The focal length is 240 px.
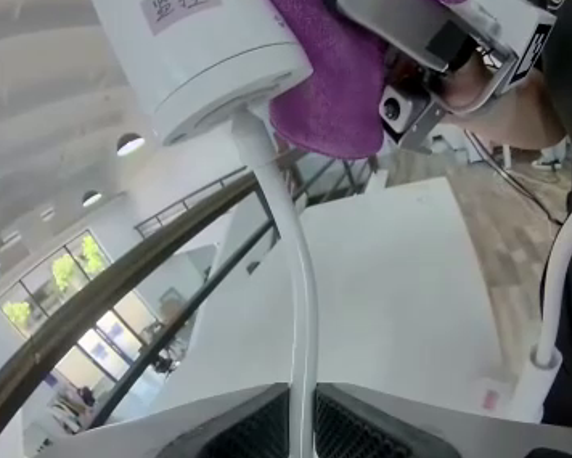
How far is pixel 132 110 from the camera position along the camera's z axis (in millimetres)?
4866

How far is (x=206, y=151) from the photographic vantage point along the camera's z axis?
5172 mm

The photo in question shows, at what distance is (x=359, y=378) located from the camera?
1.026 ft

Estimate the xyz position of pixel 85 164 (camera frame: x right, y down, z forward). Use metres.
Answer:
(-4.740, -1.667, 4.954)

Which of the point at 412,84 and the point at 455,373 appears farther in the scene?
the point at 455,373

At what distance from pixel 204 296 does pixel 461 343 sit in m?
0.702

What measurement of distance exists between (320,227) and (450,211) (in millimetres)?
443

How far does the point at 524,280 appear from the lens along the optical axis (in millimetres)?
1135

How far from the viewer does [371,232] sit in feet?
2.303

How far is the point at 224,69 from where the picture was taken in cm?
8.3

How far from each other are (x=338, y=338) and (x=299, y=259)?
1.162 ft

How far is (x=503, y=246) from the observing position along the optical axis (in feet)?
4.781

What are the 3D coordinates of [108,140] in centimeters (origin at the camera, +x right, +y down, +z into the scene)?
(-414.6, -218.3, 502.5)

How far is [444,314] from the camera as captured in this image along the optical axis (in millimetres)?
345

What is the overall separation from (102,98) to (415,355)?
5.857 meters

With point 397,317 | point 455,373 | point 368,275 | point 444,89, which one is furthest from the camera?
point 368,275

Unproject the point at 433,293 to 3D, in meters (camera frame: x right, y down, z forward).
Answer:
(0.274, 0.114, 0.398)

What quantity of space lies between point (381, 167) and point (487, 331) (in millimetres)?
4019

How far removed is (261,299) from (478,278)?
51.1 cm

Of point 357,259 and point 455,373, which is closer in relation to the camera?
point 455,373

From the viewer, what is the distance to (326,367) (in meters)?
0.359

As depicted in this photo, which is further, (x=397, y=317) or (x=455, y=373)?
(x=397, y=317)

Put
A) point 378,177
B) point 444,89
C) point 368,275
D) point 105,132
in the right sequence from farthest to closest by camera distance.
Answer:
point 105,132 > point 378,177 > point 368,275 > point 444,89
